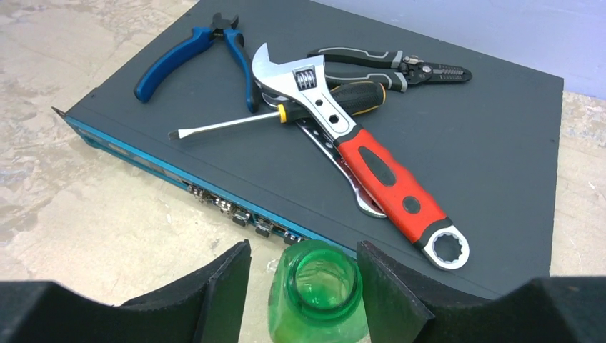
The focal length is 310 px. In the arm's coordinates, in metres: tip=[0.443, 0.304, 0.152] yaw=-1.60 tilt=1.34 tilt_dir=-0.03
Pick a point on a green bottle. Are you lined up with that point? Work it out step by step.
Green bottle: pixel (315, 296)
Going straight down, the gripper lands at: (303, 251)
Gap right in the picture ≈ 0.005 m
Gap up in the picture ≈ -0.021 m
Picture right, in the arm's axes = (cos(yaw), sin(yaw)) = (cos(-1.60), sin(-1.60)) = (-0.029, -1.000)
Picture up, in the arm's axes = (-sin(yaw), cos(yaw)) = (1.000, -0.029)
Move = gap right · picture right + gap up · picture up = 0.005 · (-0.029, -1.000) + (-0.021) · (1.000, -0.029) = (-0.021, -0.004) m
Goal = tip + move = (0.443, 0.304) + (-0.021, -0.004) = (0.422, 0.300) m
Distance to move = √((-0.021)² + (-0.004)²) = 0.021 m
Lined up (within 0.02 m)? 0.021 ≥ 0.02, so no
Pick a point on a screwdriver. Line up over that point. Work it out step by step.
Screwdriver: pixel (236, 123)
Going straight down, the gripper lands at: (303, 251)
Gap right in the picture ≈ -0.060 m
Gap up in the picture ≈ 0.143 m
Picture right, in the arm's axes = (cos(yaw), sin(yaw)) = (cos(-1.60), sin(-1.60)) = (-0.029, -1.000)
Picture up, in the arm's axes = (-sin(yaw), cos(yaw)) = (1.000, -0.029)
Move = gap right · picture right + gap up · picture up = -0.060 · (-0.029, -1.000) + 0.143 · (1.000, -0.029) = (0.145, 0.056) m
Goal = tip + move = (0.443, 0.304) + (0.145, 0.056) = (0.588, 0.360) m
Distance to move = √(0.145² + 0.056²) = 0.155 m
Lined up before moving (within 0.02 m)? 0.155 ≥ 0.02, so no
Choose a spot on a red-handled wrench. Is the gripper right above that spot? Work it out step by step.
Red-handled wrench: pixel (379, 172)
Going straight down, the gripper lands at: (303, 251)
Gap right in the picture ≈ 0.059 m
Gap up in the picture ≈ 0.088 m
Picture right, in the arm's axes = (cos(yaw), sin(yaw)) = (cos(-1.60), sin(-1.60)) = (-0.029, -1.000)
Picture up, in the arm's axes = (-sin(yaw), cos(yaw)) = (1.000, -0.029)
Move = gap right · picture right + gap up · picture up = 0.059 · (-0.029, -1.000) + 0.088 · (1.000, -0.029) = (0.086, -0.062) m
Goal = tip + move = (0.443, 0.304) + (0.086, -0.062) = (0.529, 0.242) m
Distance to move = √(0.086² + (-0.062)²) = 0.106 m
Lined up (within 0.02 m)? 0.106 ≥ 0.02, so no
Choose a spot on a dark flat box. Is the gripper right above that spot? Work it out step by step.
Dark flat box: pixel (465, 143)
Going straight down, the gripper lands at: (303, 251)
Gap right in the picture ≈ 0.153 m
Gap up in the picture ≈ 0.136 m
Picture right, in the arm's axes = (cos(yaw), sin(yaw)) = (cos(-1.60), sin(-1.60)) = (-0.029, -1.000)
Picture up, in the arm's axes = (-sin(yaw), cos(yaw)) = (1.000, -0.029)
Move = gap right · picture right + gap up · picture up = 0.153 · (-0.029, -1.000) + 0.136 · (1.000, -0.029) = (0.132, -0.157) m
Goal = tip + move = (0.443, 0.304) + (0.132, -0.157) = (0.575, 0.147) m
Distance to move = √(0.132² + (-0.157)²) = 0.205 m
Lined up (within 0.02 m)? 0.205 ≥ 0.02, so no
